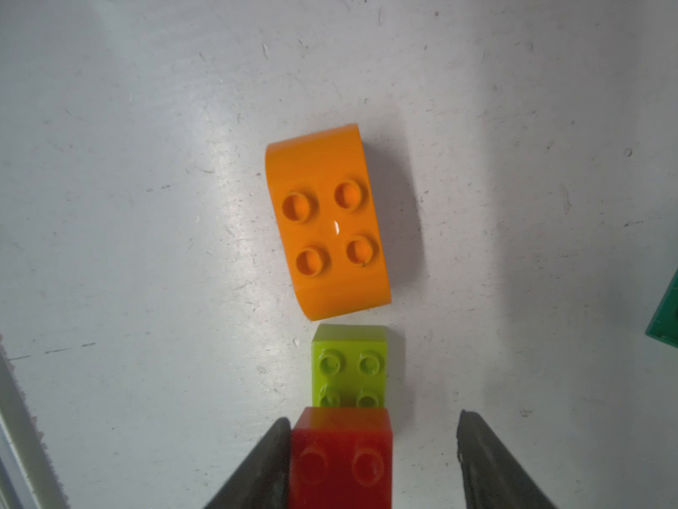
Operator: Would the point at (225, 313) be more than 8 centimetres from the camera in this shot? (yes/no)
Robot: Yes
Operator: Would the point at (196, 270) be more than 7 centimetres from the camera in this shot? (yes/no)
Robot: Yes
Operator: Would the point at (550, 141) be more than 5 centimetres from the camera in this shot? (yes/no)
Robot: Yes
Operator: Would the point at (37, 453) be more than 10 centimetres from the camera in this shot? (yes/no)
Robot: Yes
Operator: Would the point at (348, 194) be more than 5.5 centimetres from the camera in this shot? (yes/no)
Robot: Yes
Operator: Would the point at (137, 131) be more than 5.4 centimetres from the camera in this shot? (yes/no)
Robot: Yes
